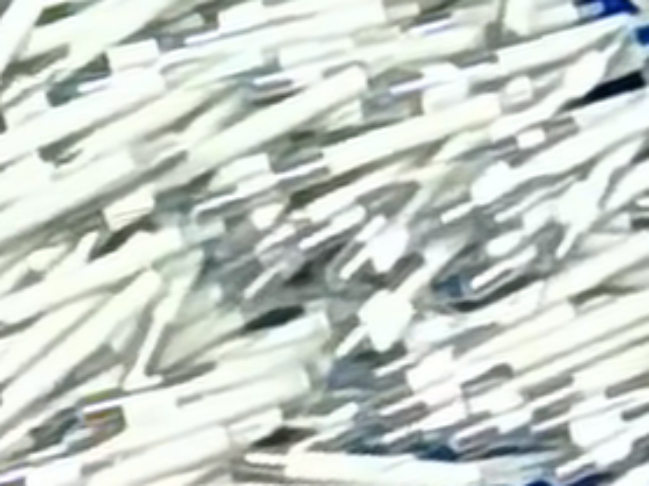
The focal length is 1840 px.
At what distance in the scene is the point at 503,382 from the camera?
30.3 centimetres

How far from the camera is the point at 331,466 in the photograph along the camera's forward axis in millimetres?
297

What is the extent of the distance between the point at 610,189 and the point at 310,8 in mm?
59

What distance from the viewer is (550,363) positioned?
0.996 ft

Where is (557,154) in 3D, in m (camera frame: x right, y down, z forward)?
(0.038, -0.015, 0.304)

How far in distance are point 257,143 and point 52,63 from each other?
3.8cm

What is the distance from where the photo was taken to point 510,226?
0.997 feet

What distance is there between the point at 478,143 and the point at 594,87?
0.94 inches

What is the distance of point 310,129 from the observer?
0.996ft

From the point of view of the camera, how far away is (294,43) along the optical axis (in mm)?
299

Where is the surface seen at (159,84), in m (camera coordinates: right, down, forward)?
(-0.027, -0.026, 0.299)

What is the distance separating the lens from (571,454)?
0.302 meters

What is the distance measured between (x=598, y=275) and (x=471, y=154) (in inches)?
1.29

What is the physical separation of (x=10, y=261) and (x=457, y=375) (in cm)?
7.5

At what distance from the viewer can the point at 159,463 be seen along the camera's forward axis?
287mm

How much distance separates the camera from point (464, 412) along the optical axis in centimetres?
30.2

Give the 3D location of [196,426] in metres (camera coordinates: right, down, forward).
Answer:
(-0.020, 0.029, 0.288)

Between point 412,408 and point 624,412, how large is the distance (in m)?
0.035
